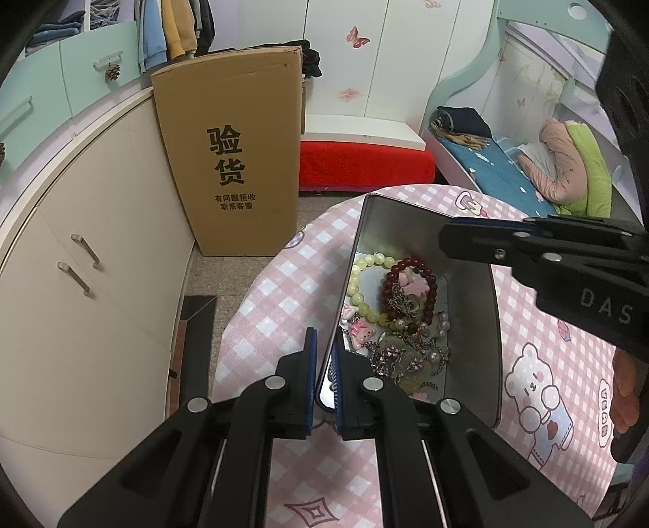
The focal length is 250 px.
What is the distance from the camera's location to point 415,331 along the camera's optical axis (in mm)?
170

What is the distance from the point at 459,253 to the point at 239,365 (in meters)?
0.153

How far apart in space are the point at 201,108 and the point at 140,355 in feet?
2.365

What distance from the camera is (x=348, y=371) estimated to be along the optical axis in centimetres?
8.9

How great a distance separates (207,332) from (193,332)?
0.063 metres

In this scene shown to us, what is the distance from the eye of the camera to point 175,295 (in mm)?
809

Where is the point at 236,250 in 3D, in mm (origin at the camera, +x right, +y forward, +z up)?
(-396, 1054, 97)

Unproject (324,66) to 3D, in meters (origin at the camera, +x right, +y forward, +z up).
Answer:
(-0.011, 1.000, 1.087)

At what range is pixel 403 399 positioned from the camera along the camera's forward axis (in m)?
0.070

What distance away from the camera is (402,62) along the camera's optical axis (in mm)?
977

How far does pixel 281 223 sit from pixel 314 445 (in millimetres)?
904

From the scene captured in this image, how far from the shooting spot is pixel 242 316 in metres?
0.180

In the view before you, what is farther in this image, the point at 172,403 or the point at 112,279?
the point at 172,403

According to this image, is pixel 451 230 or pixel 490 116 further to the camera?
pixel 490 116

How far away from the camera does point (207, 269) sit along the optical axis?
3.373 feet

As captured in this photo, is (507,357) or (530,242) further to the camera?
(507,357)

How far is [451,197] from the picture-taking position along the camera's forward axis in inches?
11.74

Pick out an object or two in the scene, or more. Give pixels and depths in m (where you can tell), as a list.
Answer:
- pink checked tablecloth [284,293]: 0.195 m
- bed [507,171]: 1.057 m
- pale yellow bead bracelet [357,280]
- silver metal tin [422,228]: 0.180 m
- dark red bead bracelet [410,293]
- red bench [365,163]: 1.153 m
